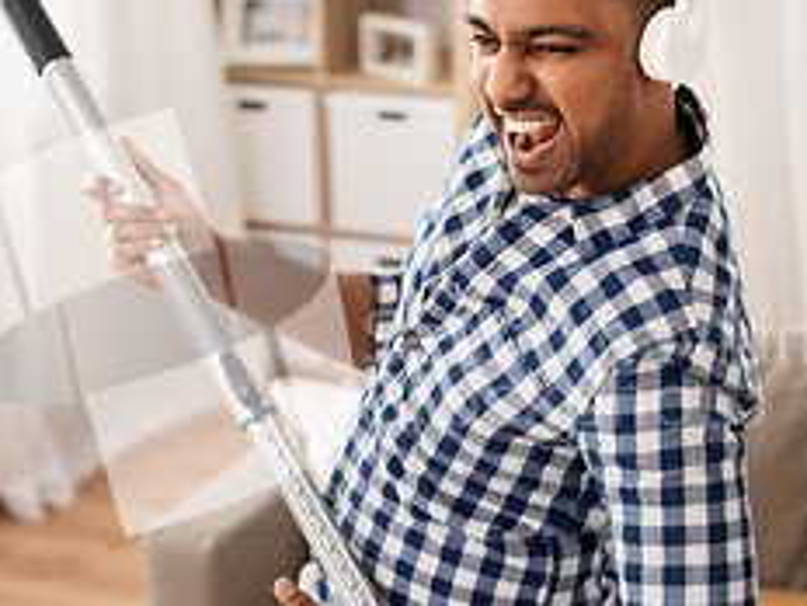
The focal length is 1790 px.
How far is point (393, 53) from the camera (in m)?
3.900
